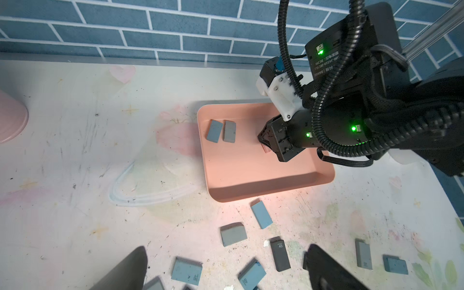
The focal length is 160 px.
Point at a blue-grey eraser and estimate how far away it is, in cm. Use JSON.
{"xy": [187, 270], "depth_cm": 26.0}
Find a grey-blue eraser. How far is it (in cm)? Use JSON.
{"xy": [261, 214], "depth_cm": 31.4}
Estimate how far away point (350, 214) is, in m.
0.362
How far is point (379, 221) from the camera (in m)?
0.372
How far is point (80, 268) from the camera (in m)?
0.241
